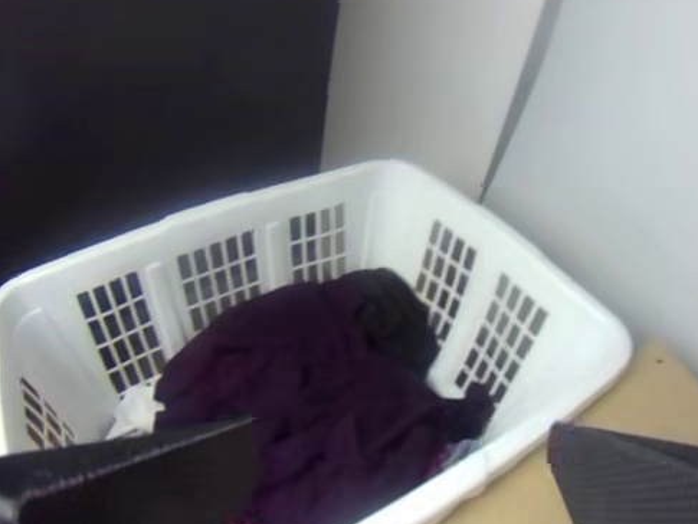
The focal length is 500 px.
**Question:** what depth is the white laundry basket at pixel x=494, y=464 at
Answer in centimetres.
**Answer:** 32.2 cm

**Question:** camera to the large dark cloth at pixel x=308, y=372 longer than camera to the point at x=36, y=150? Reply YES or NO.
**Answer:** NO

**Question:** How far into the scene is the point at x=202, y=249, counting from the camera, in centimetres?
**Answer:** 57.2 cm

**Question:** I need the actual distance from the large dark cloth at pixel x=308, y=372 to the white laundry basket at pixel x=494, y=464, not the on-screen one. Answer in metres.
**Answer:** 0.307 m

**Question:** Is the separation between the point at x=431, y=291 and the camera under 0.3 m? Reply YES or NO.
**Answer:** NO

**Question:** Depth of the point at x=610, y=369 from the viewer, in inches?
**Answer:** 15.5 in

